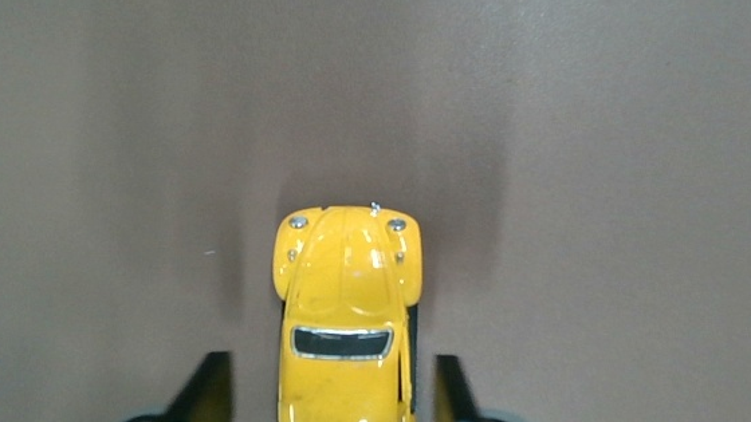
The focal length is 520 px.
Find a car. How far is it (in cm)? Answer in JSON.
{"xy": [348, 363], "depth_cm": 14.6}
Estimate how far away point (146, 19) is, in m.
0.173
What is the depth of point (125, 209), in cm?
17.7
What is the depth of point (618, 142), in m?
0.170
